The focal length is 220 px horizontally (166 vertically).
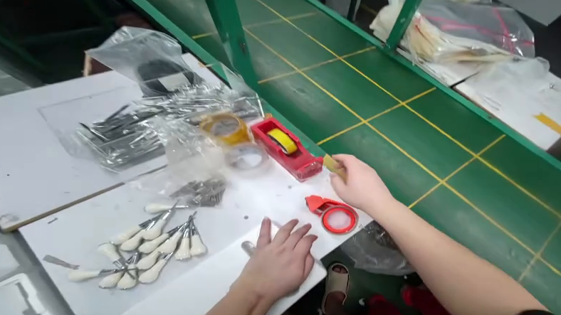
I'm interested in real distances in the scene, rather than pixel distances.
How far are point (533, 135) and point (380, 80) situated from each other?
700 mm

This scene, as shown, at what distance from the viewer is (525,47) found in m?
0.759

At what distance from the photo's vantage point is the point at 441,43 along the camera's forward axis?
685mm

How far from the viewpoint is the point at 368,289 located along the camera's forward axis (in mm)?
1049

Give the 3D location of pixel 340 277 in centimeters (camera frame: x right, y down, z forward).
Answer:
(30.5, 81.8, 106.8)

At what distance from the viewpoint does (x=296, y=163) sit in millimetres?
546

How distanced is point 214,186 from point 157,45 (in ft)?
1.455

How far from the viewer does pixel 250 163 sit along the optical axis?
61.9 centimetres

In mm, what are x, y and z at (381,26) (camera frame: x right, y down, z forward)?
(406, -709, 837)

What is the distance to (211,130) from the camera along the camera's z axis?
2.033ft

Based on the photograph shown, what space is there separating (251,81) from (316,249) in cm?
58.9

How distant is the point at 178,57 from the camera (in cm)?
62.3

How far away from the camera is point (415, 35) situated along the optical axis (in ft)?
2.405

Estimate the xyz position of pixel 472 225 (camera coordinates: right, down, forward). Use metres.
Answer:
(0.550, 0.263, 0.515)

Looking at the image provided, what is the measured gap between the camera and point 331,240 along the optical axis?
1.616 feet

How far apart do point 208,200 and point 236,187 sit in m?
0.072
